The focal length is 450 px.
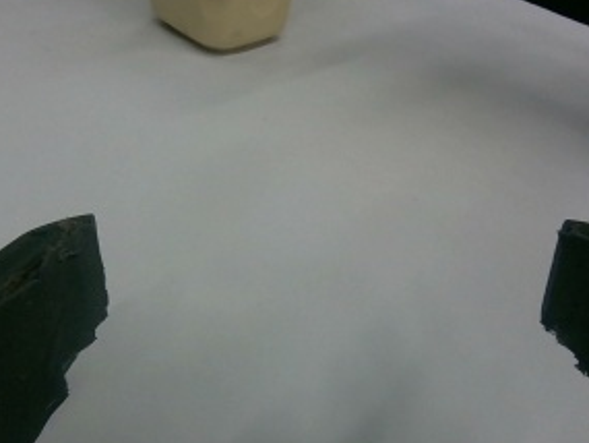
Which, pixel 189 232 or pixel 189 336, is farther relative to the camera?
pixel 189 232

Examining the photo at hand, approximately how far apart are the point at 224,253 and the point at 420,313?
84mm

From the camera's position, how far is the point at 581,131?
1.086ft

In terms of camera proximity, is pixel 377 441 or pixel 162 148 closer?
pixel 377 441

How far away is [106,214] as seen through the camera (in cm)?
18.6

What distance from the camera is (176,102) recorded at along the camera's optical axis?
0.26 metres

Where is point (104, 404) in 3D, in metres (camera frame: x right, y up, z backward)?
(-0.058, -0.056, -0.134)

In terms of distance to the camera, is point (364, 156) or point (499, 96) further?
point (499, 96)

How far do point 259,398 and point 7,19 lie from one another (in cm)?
29.5

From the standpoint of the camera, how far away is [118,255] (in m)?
0.17

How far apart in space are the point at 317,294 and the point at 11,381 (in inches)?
5.07

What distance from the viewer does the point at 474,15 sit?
47.7cm

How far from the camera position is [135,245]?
0.18 m

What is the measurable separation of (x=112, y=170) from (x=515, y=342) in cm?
19.0

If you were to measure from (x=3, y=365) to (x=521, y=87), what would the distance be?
1.307 ft

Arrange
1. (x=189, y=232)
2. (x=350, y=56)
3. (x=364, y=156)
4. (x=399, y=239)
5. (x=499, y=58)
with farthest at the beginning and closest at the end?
(x=499, y=58)
(x=350, y=56)
(x=364, y=156)
(x=399, y=239)
(x=189, y=232)

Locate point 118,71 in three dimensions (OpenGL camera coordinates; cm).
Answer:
(-10.7, 9.1, -26.7)

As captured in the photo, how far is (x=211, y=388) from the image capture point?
5.69 inches

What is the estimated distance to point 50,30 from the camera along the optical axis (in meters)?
0.28

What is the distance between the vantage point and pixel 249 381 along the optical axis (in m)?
0.15

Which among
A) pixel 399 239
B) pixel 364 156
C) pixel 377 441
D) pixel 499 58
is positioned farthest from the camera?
pixel 499 58

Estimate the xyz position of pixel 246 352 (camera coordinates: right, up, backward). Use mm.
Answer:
(-17, -46, -156)

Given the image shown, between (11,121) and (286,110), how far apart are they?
147mm
